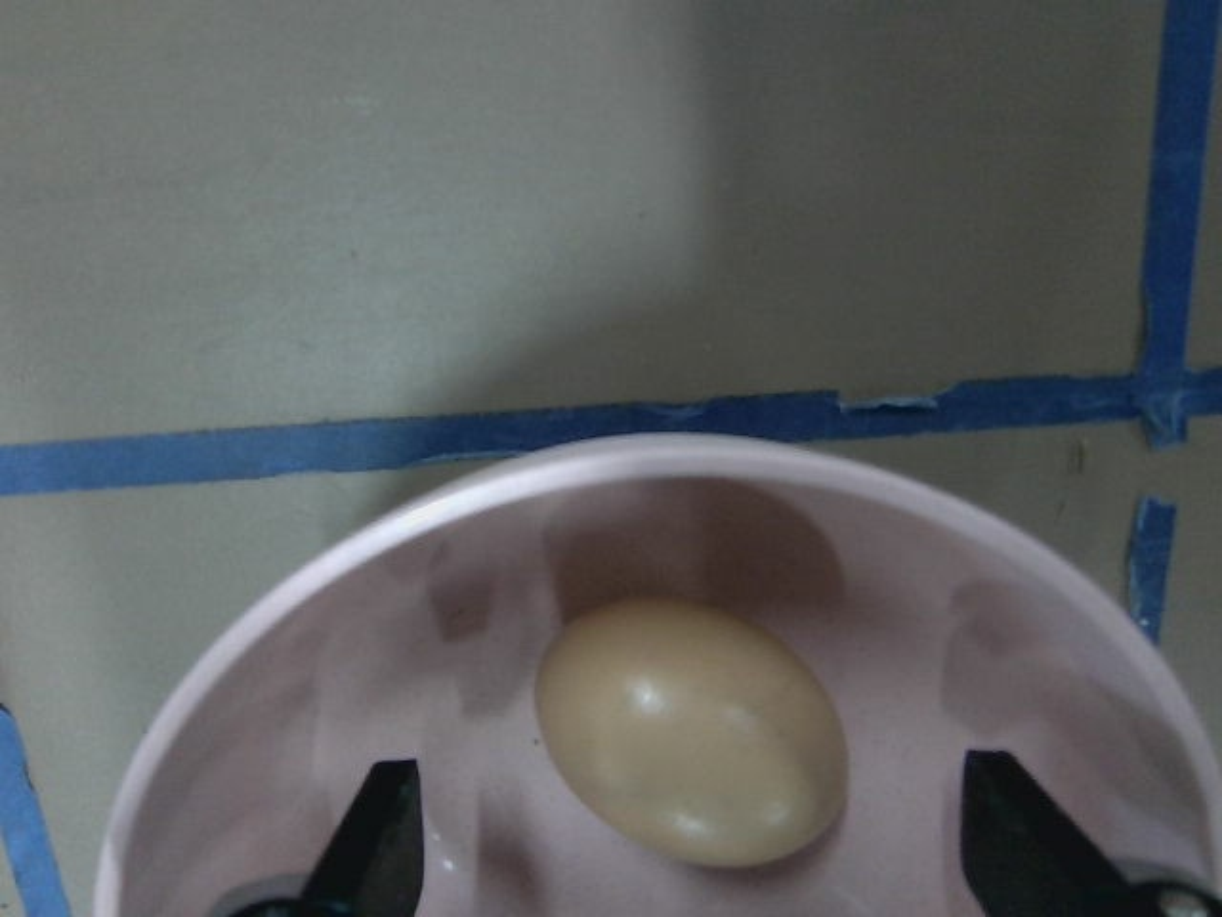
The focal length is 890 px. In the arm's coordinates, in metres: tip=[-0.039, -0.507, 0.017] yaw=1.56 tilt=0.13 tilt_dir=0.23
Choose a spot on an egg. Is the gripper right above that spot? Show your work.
Egg: pixel (692, 730)
Where the gripper would land: (684, 779)
Error right in the picture ≈ 0.000 m
Error up in the picture ≈ 0.016 m
Picture right, in the arm's axes = (cos(yaw), sin(yaw)) = (cos(1.56), sin(1.56)) = (0.011, 1.000)
Picture up, in the arm's axes = (-sin(yaw), cos(yaw)) = (-1.000, 0.011)
Move = error right × picture right + error up × picture up = 0.000 × (0.011, 1.000) + 0.016 × (-1.000, 0.011) = (-0.016, 0.000) m
Goal = tip + move = (-0.039, -0.507) + (-0.016, 0.000) = (-0.055, -0.507) m
Distance to move = √((-0.016)² + 0.000²) = 0.016 m
Lined up (within 0.02 m)? 0.016 < 0.02, so yes
